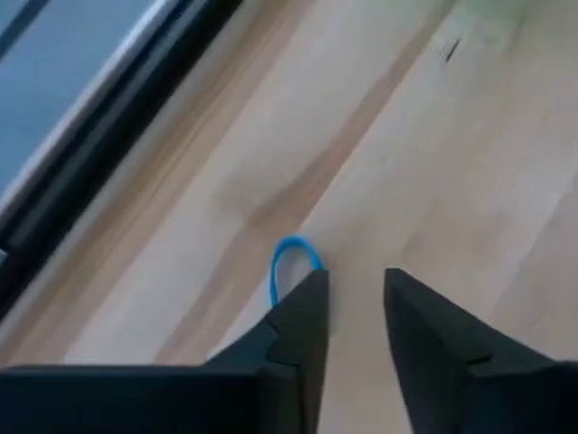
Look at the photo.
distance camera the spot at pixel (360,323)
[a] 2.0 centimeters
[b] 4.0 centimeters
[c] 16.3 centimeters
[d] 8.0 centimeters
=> c
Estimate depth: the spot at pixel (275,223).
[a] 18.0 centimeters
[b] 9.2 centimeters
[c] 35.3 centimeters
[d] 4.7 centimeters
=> a
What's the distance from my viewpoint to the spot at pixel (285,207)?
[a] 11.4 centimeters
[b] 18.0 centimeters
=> b
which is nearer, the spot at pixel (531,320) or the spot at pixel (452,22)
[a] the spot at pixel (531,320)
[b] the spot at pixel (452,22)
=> a
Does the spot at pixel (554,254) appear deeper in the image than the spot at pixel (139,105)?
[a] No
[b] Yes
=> a
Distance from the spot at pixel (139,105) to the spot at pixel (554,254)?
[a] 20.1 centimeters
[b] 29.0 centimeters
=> a
